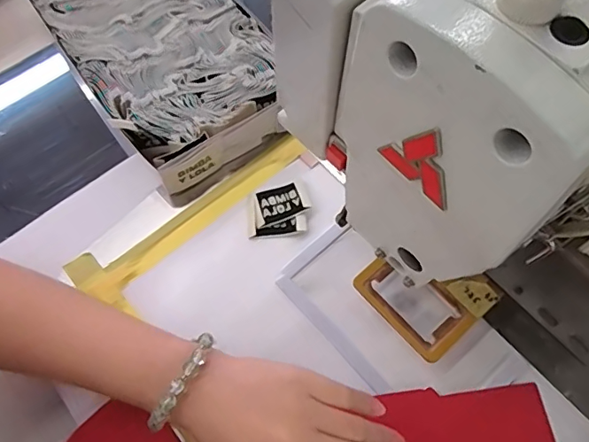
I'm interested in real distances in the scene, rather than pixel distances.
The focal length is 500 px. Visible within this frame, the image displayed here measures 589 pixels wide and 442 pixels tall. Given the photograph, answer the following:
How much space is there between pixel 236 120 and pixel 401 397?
25.1 cm

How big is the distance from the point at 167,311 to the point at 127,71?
0.220m

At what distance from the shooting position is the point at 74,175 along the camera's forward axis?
43.8cm

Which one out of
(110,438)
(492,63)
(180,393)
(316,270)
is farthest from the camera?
(316,270)

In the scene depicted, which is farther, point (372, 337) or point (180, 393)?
point (372, 337)

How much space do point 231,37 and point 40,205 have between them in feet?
0.745

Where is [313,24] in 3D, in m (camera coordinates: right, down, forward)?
(0.008, -0.087, 0.221)

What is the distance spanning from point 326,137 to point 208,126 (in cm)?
16.7

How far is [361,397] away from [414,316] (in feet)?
0.310

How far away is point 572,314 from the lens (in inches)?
13.95

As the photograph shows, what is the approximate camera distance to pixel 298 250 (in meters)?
0.407

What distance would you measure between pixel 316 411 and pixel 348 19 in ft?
0.674

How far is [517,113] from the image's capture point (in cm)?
16.3

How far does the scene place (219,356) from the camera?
0.317 metres

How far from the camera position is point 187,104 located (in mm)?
428

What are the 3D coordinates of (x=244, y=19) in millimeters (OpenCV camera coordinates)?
(-49, -192, 473)

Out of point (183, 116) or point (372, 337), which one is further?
point (183, 116)

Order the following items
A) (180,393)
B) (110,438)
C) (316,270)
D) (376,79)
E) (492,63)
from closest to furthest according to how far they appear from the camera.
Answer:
(492,63)
(376,79)
(180,393)
(110,438)
(316,270)

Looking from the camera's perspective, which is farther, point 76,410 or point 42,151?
point 42,151

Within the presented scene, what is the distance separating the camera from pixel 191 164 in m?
0.408

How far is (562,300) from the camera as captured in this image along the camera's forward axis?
0.358 metres

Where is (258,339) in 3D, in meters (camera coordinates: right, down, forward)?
(-0.028, 0.091, 0.386)

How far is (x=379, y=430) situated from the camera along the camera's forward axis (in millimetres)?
314
